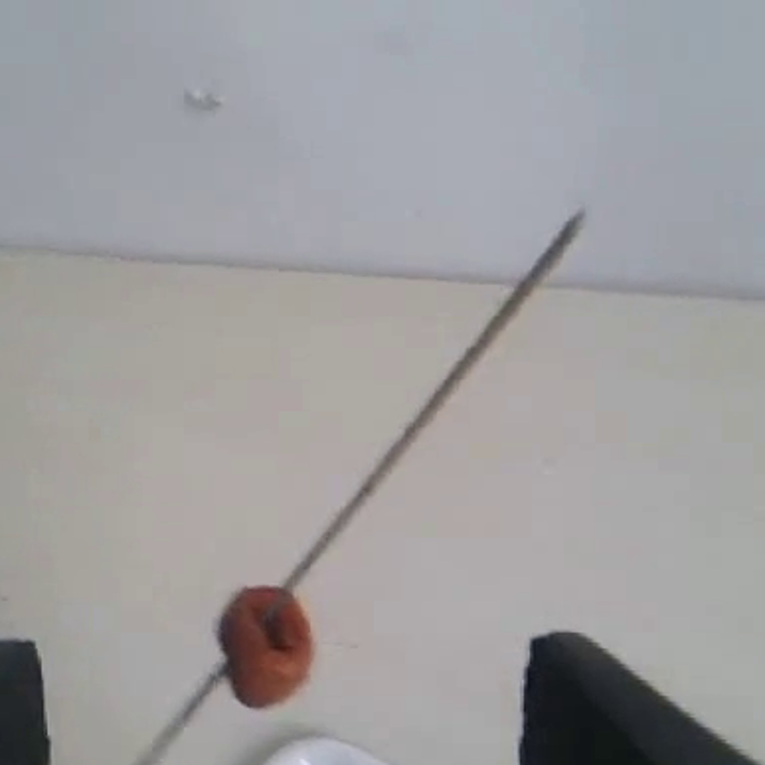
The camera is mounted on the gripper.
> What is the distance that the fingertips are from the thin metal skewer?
38.8 cm
